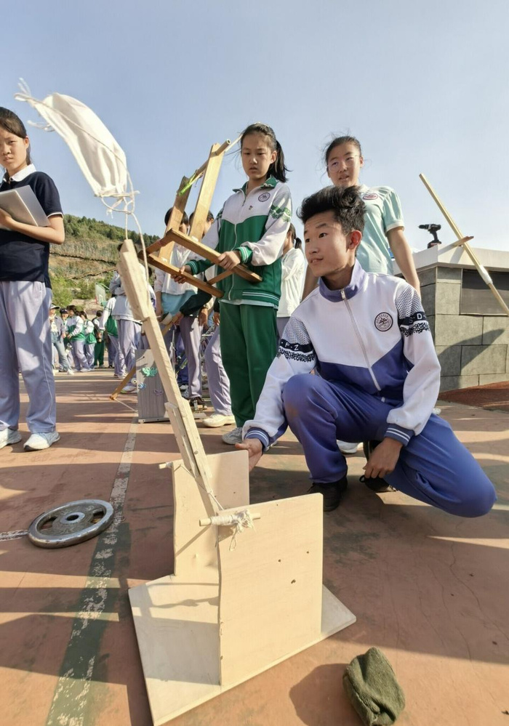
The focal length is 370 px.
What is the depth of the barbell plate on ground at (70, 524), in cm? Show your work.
Endpoints: (28, 540), (113, 507)
Actual size ≈ 32.4 cm
Size in pixels = √((113 - 28)² + (540 - 507)²) = 91 px
Depth = focal length × actual size / size in pixels = 370 × 32.4 / 91 = 131.7 cm
